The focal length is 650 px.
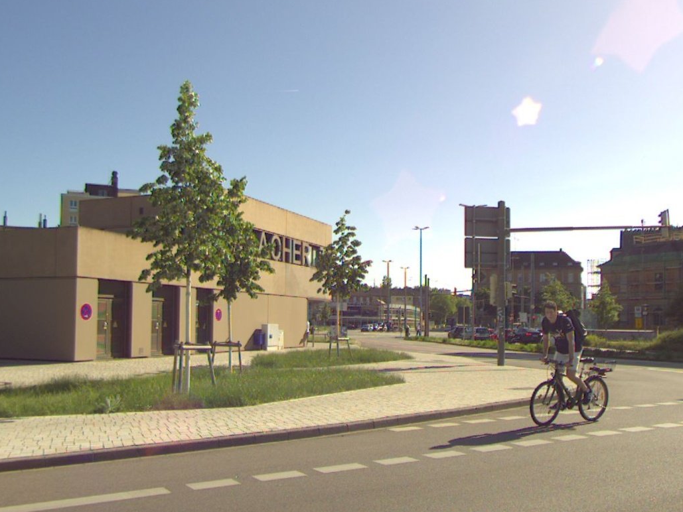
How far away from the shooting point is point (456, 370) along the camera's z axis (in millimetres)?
18964

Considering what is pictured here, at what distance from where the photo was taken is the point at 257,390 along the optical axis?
39.8ft

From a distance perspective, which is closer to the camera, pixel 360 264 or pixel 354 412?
pixel 354 412

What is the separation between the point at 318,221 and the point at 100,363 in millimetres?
22432

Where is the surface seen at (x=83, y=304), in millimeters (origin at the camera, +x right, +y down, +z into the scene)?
(-9061, 1642, 22600)

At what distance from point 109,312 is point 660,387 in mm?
18511

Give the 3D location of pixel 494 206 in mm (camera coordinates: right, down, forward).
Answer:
(6034, -1880, 26365)

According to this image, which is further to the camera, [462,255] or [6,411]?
[462,255]

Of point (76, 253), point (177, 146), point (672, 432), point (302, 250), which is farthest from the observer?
point (302, 250)

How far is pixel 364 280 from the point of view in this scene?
25707 mm

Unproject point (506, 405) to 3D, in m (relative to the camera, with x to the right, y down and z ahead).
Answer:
(2.82, 2.48, 11.21)

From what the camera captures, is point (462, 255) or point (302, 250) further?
point (302, 250)

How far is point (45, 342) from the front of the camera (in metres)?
22.5

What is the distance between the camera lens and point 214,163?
13449mm

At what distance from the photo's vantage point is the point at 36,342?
2271 cm

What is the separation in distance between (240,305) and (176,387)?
67.7 ft

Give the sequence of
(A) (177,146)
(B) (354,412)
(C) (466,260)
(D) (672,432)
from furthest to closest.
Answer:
(C) (466,260) → (A) (177,146) → (B) (354,412) → (D) (672,432)

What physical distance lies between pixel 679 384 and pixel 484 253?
11468mm

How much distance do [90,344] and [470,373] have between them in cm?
1334

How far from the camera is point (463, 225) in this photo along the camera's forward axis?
26.2 m

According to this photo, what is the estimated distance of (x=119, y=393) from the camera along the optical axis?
11.1m

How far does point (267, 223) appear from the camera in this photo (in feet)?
115

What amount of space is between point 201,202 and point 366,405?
545 cm
